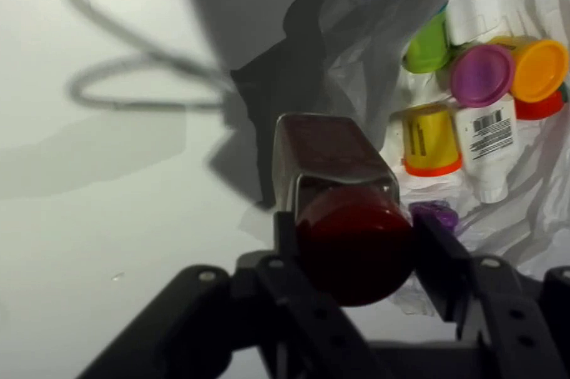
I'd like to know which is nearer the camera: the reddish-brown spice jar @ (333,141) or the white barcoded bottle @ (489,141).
the reddish-brown spice jar
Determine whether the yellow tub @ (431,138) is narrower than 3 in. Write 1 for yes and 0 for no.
1
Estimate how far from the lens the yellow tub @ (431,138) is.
about 40 cm
